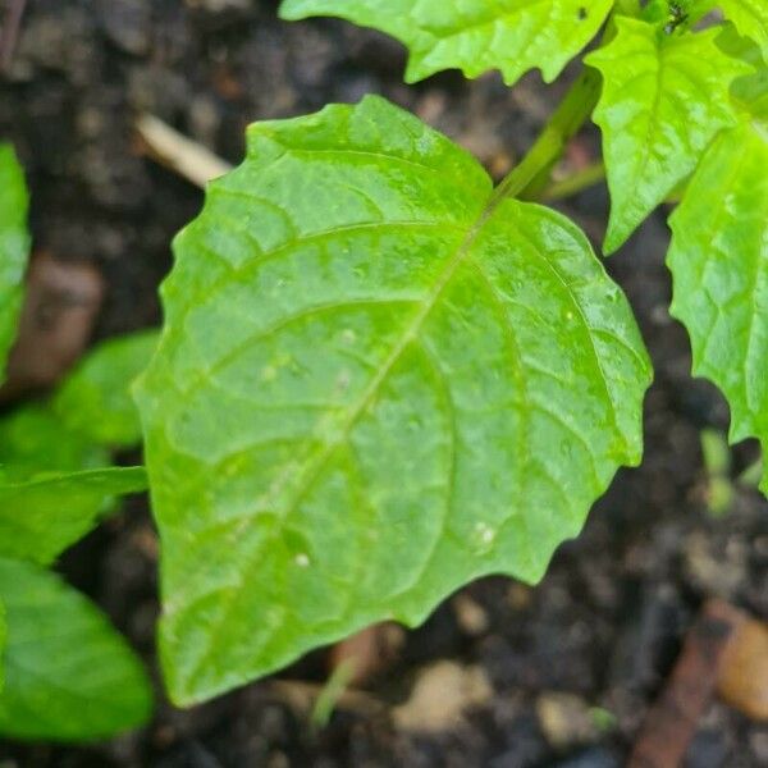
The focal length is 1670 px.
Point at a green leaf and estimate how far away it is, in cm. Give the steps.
Location: (371, 394)
Edges: (187, 702), (489, 179)
Span in pixels = sqrt((489 - 187)**2 + (702 - 179)**2) = 604 px
Actual span ~ 6.5 cm
Distance from the camera = focal length * actual span / span in pixels = 1670 * 6.5 / 604 = 18.0 cm
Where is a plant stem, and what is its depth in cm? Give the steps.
Location: (553, 138)
Edges: (499, 199), (598, 72)
Span in pixels = sqrt((598 - 499)**2 + (199 - 72)**2) = 161 px
Actual span ~ 2.0 cm
Distance from the camera = focal length * actual span / span in pixels = 1670 * 2.0 / 161 = 20.7 cm
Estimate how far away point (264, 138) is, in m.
0.19
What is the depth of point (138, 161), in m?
0.27
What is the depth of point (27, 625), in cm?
22.0
